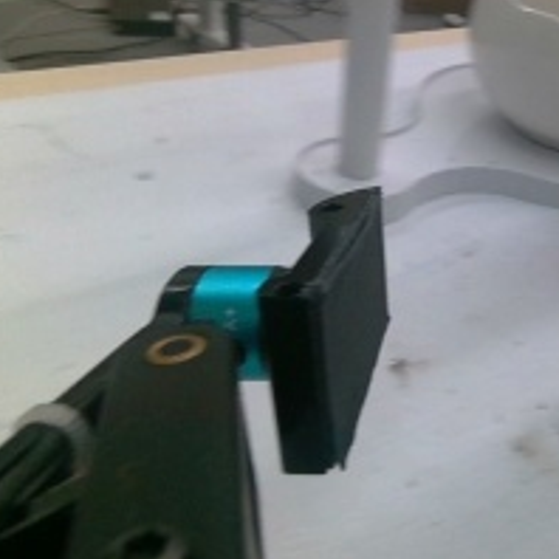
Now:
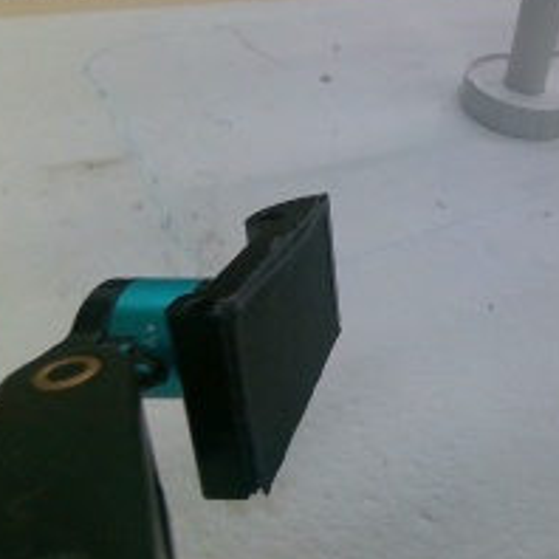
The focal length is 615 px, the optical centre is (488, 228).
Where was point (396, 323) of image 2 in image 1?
hidden
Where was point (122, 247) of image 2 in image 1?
out of view
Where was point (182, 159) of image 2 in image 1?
out of view
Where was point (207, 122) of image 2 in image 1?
out of view
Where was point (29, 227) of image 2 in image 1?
out of view
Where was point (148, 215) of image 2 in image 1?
out of view
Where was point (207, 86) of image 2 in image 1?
out of view
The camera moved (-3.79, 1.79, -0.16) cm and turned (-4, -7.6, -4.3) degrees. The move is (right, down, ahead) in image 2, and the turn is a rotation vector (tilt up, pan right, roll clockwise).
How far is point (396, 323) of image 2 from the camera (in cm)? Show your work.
In image 1: hidden, so can't triangulate
Depth by eye ≈ 19.0 cm
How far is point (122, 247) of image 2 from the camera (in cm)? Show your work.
In image 1: out of view, so can't triangulate
Depth by eye ≈ 19.3 cm
